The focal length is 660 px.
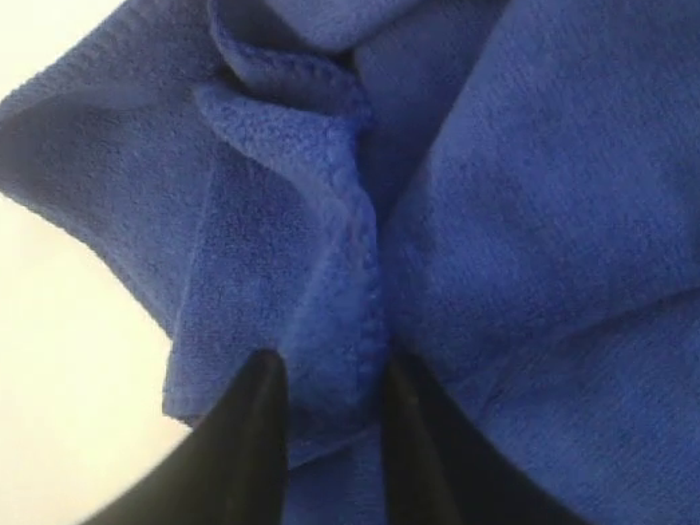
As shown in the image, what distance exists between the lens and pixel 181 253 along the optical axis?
191 millimetres

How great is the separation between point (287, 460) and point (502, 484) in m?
0.047

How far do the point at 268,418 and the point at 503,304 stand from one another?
4.6 centimetres

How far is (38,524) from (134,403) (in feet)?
0.246

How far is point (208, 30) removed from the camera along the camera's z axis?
0.150 metres

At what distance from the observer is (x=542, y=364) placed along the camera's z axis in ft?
0.422

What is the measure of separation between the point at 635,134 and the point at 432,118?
4.5cm

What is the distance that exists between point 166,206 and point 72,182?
1.46 inches

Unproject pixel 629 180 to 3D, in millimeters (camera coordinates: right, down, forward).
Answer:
(44, -13, 106)

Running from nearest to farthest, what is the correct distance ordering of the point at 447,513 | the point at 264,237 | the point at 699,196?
the point at 447,513
the point at 699,196
the point at 264,237

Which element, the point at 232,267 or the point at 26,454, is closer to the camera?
the point at 232,267

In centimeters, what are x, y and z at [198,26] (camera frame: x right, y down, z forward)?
(-3.5, -5.5, 15.0)

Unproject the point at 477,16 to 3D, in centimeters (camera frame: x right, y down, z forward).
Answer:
(2.6, -5.0, 13.4)

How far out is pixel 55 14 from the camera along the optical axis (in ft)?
0.744

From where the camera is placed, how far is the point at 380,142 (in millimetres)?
145

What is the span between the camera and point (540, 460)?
0.421 feet

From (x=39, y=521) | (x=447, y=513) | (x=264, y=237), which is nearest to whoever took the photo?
(x=447, y=513)

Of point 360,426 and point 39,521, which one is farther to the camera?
point 39,521

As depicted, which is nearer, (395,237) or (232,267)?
(395,237)

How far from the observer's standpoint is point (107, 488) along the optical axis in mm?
227

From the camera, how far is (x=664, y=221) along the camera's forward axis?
0.105 metres

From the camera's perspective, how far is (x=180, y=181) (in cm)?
19.1

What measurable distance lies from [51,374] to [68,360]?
12 millimetres
